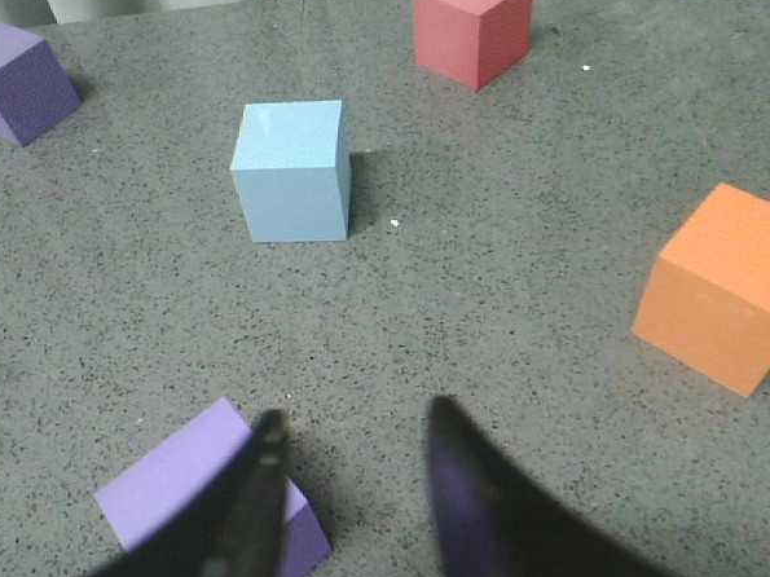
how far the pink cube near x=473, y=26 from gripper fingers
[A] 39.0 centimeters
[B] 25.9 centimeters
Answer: [A] 39.0 centimeters
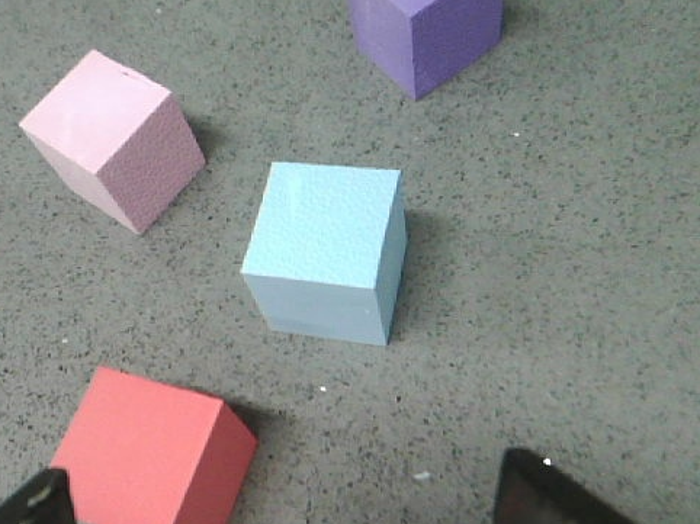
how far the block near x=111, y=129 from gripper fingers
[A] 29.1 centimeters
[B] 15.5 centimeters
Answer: [A] 29.1 centimeters
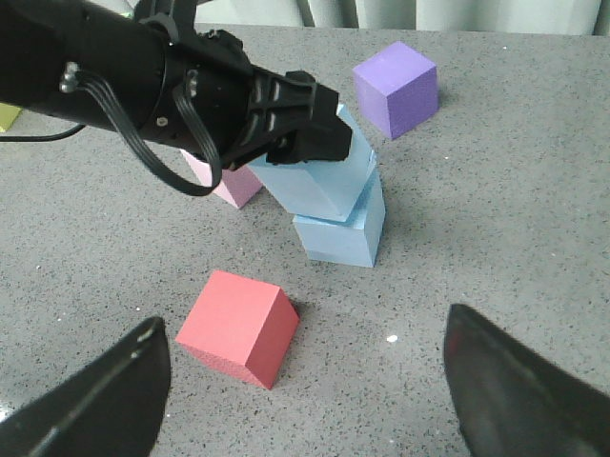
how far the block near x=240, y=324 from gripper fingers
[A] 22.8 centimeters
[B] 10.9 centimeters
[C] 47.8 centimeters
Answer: [A] 22.8 centimeters
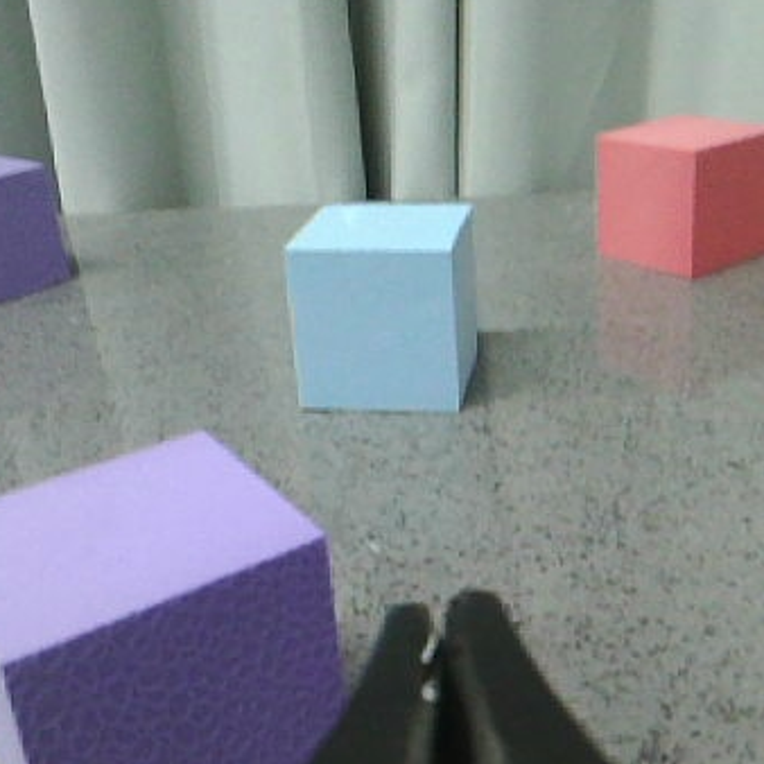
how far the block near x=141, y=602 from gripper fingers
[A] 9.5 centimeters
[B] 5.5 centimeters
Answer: [A] 9.5 centimeters
